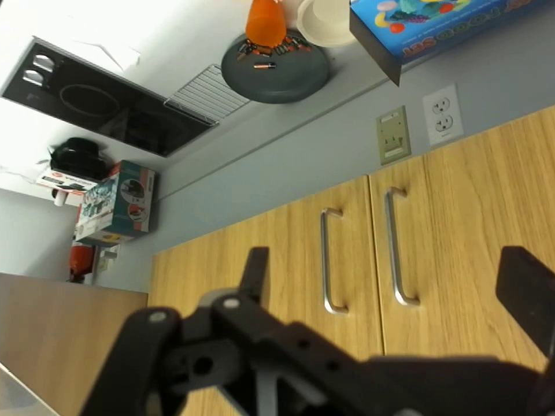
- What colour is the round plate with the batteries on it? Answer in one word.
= Grey
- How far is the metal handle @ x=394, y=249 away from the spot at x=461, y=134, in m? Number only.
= 0.49
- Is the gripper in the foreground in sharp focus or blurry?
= Somewhat blurry
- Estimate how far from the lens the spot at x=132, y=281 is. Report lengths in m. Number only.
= 1.61
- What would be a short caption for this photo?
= Robot gripper's tilted view of a kitchen
